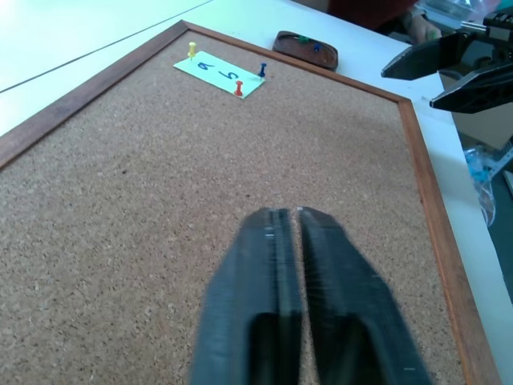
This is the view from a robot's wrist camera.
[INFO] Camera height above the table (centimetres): 15.9
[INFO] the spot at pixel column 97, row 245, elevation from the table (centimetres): 1.5
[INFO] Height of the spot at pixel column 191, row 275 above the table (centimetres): 1.5
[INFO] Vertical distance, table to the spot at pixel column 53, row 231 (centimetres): 1.5
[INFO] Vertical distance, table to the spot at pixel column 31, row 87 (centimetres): 0.0
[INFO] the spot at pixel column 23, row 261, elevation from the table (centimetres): 1.6
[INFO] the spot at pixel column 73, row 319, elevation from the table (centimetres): 1.6
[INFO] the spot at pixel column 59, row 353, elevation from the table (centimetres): 1.6
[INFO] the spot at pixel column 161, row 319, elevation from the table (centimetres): 1.6
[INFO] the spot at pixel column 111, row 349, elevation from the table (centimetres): 1.6
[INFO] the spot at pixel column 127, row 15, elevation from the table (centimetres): 0.0
